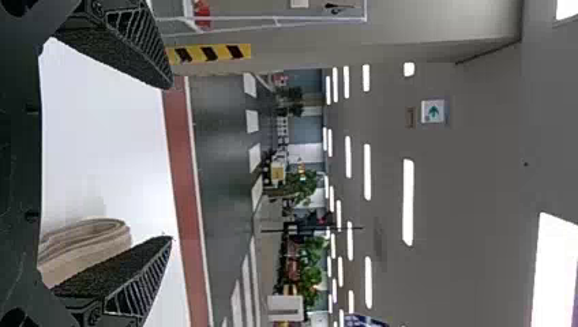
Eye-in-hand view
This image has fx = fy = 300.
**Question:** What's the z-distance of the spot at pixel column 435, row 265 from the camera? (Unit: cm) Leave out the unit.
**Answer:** 370.0

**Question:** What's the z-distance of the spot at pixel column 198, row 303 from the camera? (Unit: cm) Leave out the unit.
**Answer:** 307.1

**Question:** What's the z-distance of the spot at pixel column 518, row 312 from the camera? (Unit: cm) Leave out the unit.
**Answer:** 231.1

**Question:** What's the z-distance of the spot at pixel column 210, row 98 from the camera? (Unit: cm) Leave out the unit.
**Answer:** 393.7

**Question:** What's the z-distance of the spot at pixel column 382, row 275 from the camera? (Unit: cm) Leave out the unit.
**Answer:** 607.9

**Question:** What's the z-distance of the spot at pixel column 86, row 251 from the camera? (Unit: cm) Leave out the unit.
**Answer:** 34.4

